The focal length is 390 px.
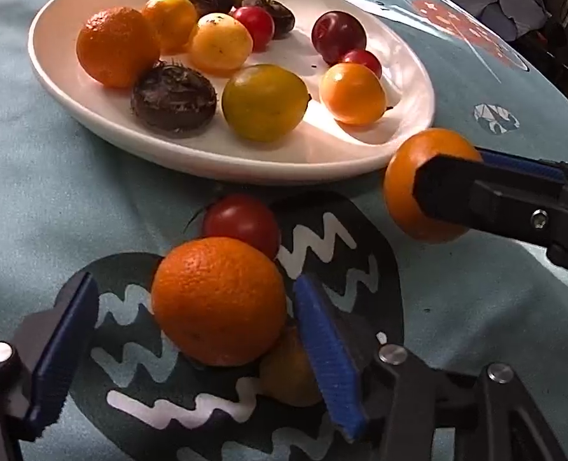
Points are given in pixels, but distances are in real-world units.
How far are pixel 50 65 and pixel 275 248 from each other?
14.8cm

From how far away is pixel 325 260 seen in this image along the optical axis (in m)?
0.170

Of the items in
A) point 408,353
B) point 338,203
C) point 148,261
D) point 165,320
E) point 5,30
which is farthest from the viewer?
point 5,30

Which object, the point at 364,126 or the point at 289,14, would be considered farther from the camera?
the point at 289,14

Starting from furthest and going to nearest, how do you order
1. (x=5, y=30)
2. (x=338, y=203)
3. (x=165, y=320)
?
(x=5, y=30), (x=338, y=203), (x=165, y=320)

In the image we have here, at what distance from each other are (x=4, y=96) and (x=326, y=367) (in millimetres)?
220

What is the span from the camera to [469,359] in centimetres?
16.0

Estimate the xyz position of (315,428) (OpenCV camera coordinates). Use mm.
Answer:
(15, 71, 129)

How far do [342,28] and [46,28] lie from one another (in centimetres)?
19.3

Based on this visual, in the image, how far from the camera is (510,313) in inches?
6.97

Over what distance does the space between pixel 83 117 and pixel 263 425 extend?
135 mm

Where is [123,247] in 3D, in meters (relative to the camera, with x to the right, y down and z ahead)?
(-0.063, 0.008, 0.146)

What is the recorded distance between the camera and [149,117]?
6.55 inches

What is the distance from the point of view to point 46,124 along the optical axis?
17.1 centimetres

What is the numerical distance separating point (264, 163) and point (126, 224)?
0.206 ft

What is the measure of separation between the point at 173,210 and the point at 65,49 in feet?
0.426

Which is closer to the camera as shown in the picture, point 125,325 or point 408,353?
point 408,353

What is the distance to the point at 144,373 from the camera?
12.6 centimetres

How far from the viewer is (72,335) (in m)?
0.085

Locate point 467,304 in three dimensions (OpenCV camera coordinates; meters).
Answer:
(0.091, 0.038, 0.176)

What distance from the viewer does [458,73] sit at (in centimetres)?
30.2

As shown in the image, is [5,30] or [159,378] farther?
[5,30]

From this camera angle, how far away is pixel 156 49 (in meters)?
0.176
